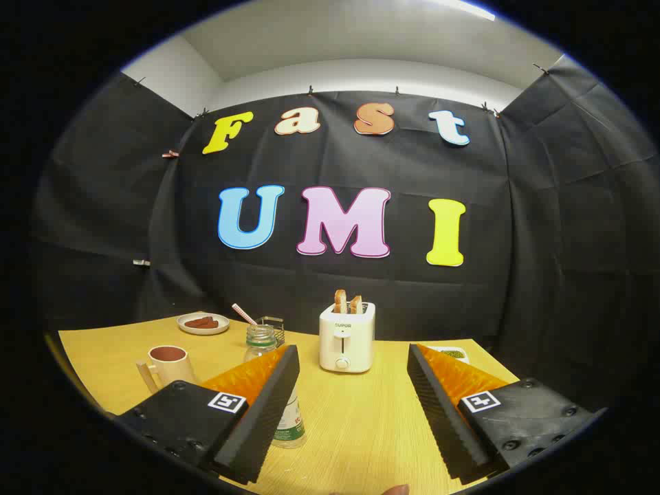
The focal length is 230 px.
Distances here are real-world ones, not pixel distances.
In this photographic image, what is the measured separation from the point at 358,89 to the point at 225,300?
1.50 meters

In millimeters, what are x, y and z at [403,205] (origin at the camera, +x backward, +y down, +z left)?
(-821, -189, -280)

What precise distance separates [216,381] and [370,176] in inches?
35.85

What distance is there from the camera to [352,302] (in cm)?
51.8

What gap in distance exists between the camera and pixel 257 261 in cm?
87.5

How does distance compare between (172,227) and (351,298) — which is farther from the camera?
(172,227)

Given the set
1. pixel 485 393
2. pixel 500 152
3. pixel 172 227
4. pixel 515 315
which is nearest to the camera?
pixel 485 393

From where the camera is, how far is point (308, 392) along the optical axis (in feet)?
1.13

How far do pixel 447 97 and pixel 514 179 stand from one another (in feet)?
2.43

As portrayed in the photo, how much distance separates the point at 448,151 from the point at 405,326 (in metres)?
0.89

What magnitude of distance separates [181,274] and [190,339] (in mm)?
538

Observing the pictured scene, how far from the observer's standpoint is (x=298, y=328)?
80.6 cm

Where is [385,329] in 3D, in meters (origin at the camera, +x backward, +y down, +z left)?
(-0.753, 0.343, -0.196)

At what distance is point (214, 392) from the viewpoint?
0.07m

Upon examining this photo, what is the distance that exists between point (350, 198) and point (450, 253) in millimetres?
453

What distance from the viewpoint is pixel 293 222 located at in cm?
87.3

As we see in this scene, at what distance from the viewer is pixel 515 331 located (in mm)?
600

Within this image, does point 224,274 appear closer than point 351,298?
No

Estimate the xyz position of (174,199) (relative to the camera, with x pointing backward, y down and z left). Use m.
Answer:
(-1.055, -0.326, 0.913)

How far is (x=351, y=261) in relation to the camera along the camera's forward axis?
80.9cm

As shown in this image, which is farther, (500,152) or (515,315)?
(500,152)

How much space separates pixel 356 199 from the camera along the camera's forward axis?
84.9 centimetres

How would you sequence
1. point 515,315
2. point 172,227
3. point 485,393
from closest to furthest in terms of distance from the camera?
point 485,393
point 515,315
point 172,227
